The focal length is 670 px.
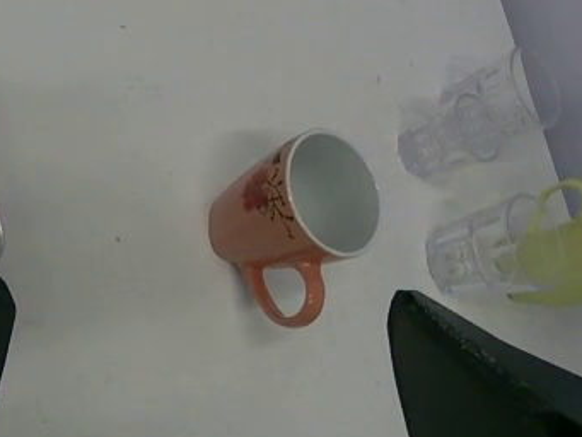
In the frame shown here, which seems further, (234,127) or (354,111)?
(354,111)

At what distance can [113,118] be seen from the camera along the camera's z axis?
439 mm

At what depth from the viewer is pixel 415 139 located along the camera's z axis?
0.628 metres

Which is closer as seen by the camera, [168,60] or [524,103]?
[168,60]

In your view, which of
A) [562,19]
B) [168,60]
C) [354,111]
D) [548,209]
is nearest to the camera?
[168,60]

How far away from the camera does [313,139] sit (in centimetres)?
41.8

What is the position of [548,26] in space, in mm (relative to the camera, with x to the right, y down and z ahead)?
(320, -240, 867)

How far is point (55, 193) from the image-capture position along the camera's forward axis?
0.397 metres

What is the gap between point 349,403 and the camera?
51.2cm

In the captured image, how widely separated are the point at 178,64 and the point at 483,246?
1.024ft

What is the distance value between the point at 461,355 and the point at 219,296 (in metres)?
0.361

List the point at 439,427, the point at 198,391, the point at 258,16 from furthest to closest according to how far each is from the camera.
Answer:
1. the point at 258,16
2. the point at 198,391
3. the point at 439,427

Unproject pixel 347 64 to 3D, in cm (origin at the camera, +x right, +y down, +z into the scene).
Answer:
(5.1, -14.2, 62.1)

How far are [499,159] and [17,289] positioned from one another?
554 millimetres

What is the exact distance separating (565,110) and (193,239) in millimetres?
597

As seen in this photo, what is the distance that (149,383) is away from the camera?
1.335ft

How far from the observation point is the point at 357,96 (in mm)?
619

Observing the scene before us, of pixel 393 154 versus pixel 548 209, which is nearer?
pixel 393 154

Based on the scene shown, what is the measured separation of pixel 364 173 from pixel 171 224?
0.132 metres

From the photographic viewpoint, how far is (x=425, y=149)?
2.056 feet

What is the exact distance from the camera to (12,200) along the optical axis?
1.242ft

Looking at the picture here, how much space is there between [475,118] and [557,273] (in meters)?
0.160

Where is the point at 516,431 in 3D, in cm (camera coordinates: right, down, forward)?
(2.9, 2.7, 8.8)
